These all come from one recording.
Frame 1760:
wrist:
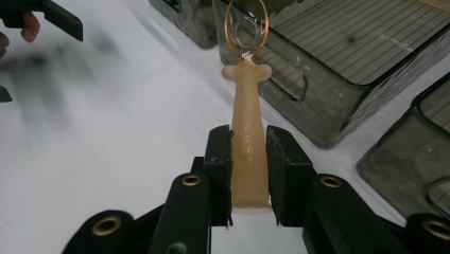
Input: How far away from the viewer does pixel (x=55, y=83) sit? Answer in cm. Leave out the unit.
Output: 27.0
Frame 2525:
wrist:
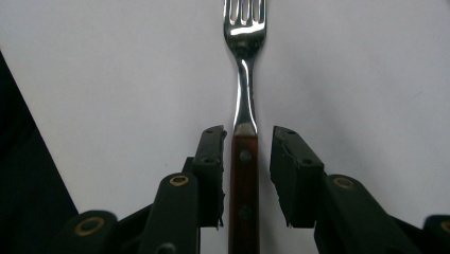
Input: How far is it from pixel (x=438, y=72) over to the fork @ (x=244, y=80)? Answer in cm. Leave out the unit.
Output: 10.6
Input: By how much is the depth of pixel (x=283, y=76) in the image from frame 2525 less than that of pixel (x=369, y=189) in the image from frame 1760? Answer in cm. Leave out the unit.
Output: 4.1
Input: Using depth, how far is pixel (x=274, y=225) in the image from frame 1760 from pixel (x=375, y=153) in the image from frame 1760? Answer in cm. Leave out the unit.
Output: 8.2
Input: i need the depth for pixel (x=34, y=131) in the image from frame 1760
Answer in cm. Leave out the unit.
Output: 23.3
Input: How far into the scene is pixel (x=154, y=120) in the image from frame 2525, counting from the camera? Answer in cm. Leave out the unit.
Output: 12.4
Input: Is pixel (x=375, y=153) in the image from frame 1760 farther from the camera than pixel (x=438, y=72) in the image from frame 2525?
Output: yes
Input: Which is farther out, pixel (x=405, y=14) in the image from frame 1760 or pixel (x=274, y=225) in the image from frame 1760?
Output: pixel (x=405, y=14) in the image from frame 1760
